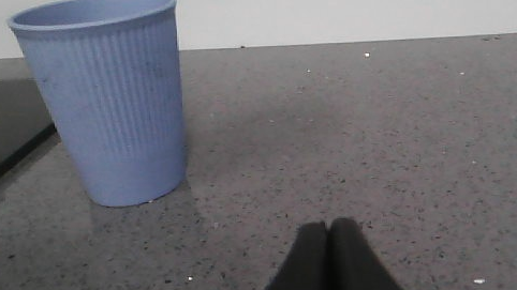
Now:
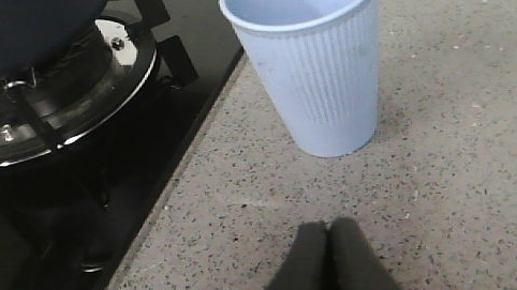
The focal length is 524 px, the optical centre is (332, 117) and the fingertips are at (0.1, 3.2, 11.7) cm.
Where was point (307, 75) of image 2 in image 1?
[95, 88]
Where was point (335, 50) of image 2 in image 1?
[125, 61]
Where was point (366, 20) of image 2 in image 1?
[160, 37]
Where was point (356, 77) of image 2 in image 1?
[152, 100]
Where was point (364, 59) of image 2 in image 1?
[160, 81]
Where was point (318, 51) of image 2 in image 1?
[106, 58]
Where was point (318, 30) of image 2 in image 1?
[105, 32]
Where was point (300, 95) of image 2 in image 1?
[89, 116]
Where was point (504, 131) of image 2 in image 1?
[309, 172]
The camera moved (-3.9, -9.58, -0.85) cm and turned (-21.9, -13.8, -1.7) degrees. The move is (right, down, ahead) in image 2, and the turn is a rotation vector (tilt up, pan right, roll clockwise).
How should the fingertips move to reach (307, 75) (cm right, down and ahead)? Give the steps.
In image 1: (95, 88)
Lens distortion: small
With the camera's turn undone = (95, 88) rotated by (21.9, 13.8, 1.7) degrees = (224, -123)
Disparity in y = -123 - 75 = -198 px
Pixels from centre = -123 - 117 = -240 px
Depth = (focal length * move down - pixels from centre * move ahead) / disparity = (524 * (-9.58) - (-240) * (-0.85)) / (-198) = (-5019.92 - 204) / (-198) = -5223.92 / (-198) = 26.4 cm
Right of the camera = (x - centre x) * depth / focal length = (307 - 332) * 26.4 / 524 = -1.3 cm
Down from the camera = (y - centre y) * depth / focal length = (75 - 117) * 26.4 / 524 = -2.1 cm
Offset = (right, down, depth) - fingertips = (-1.3, -2.1, 26.4) - (0.1, 3.2, 11.7) = (-1.4, -5.3, 14.7) cm
If I closed now, would that point be between the fingertips? no
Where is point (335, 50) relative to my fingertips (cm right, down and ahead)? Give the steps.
In image 1: (125, 61)
Lens distortion: small
With the camera's turn undone = (125, 61) rotated by (21.9, 13.8, 1.7) degrees = (251, -156)
Disparity in y = -156 - 50 = -206 px
Pixels from centre = -156 - 117 = -273 px
Depth = (focal length * move down - pixels from centre * move ahead) / disparity = (524 * (-9.58) - (-273) * (-0.85)) / (-206) = (-5019.92 - 232.05) / (-206) = -5251.97 / (-206) = 25.5 cm
Right of the camera = (x - centre x) * depth / focal length = (335 - 332) * 25.5 / 524 = 0.1 cm
Down from the camera = (y - centre y) * depth / focal length = (50 - 117) * 25.5 / 524 = -3.3 cm
Offset = (right, down, depth) - fingertips = (0.1, -3.3, 25.5) - (0.1, 3.2, 11.7) = (0.0, -6.5, 13.8) cm
If I closed now, would that point be between the fingertips? no
